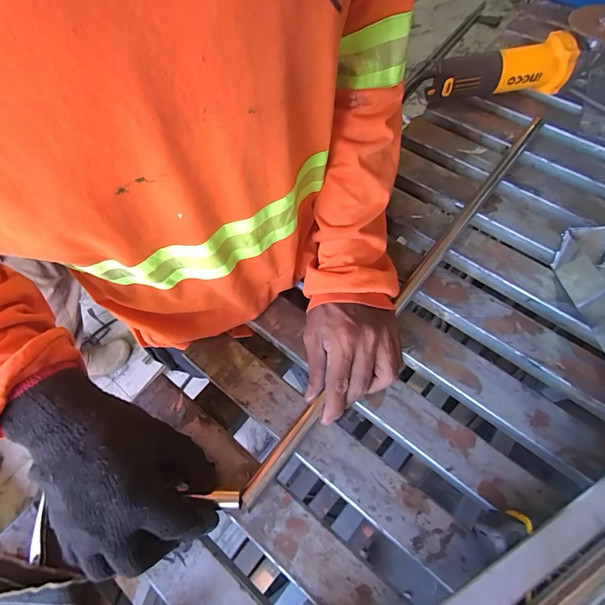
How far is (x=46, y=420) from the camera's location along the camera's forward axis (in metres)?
0.245

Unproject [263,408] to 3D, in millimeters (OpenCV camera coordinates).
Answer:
(-39, 108, 350)

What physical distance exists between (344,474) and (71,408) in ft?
0.766

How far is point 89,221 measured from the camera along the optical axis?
8.12 inches

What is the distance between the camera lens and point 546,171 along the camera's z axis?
1.619 ft

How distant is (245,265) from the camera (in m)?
0.321

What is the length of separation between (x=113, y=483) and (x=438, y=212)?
45.8 cm

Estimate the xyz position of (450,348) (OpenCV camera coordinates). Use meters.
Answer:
(0.161, 0.050, 0.374)

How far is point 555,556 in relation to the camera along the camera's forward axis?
25.1 centimetres

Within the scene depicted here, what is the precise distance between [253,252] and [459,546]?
0.310 meters

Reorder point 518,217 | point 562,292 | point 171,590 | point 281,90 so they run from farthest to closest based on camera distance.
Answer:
1. point 518,217
2. point 562,292
3. point 171,590
4. point 281,90

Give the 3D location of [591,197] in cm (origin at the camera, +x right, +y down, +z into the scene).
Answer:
(39.6, -14.4, 47.2)

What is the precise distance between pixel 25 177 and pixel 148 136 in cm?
6.2

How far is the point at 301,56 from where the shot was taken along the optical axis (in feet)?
0.656

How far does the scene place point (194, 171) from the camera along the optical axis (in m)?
0.212

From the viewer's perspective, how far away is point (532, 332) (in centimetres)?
38.0

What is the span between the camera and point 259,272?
0.340 m

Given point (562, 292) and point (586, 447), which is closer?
point (586, 447)

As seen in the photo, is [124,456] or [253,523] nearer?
[124,456]

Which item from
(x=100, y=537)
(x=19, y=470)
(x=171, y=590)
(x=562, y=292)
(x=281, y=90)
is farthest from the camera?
(x=19, y=470)

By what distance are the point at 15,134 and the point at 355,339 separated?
0.873ft

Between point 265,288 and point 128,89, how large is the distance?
0.764 ft

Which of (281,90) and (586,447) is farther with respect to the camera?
(586,447)
